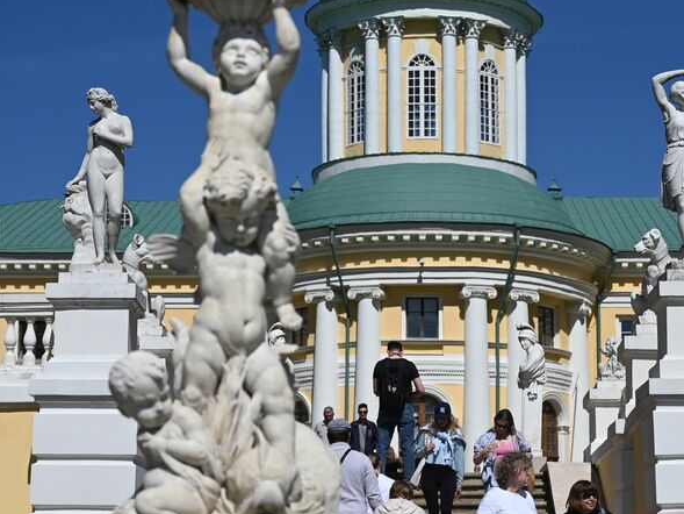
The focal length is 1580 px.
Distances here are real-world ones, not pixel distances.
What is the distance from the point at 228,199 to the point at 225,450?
3.76ft

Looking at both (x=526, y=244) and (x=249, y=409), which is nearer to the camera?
(x=249, y=409)

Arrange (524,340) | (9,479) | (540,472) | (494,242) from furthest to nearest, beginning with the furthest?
(494,242) > (524,340) > (540,472) > (9,479)

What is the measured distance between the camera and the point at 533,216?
50.0 meters

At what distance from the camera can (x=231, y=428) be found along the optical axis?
6932 millimetres

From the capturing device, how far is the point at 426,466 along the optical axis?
16.1 m

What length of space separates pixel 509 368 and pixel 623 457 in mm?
31278

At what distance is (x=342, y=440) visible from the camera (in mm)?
13913

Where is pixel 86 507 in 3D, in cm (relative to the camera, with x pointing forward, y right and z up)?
(1411, -225, -221)

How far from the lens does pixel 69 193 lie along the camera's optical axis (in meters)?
15.6

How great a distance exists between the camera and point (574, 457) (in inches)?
1503

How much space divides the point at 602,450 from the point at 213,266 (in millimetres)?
13230

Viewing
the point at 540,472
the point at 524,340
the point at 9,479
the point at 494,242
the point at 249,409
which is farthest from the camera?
the point at 494,242

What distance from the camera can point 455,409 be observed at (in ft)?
158

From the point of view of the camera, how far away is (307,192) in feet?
174

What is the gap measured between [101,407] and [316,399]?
3236 cm

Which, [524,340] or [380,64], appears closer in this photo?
[524,340]

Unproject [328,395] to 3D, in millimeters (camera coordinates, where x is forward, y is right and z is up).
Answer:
(46470, -403, -4078)

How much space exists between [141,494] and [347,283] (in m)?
41.2

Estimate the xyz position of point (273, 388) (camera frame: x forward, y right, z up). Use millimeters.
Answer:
(6990, -301, -581)

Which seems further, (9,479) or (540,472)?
(540,472)

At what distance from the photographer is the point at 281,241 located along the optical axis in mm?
7392

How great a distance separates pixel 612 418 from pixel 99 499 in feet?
32.4
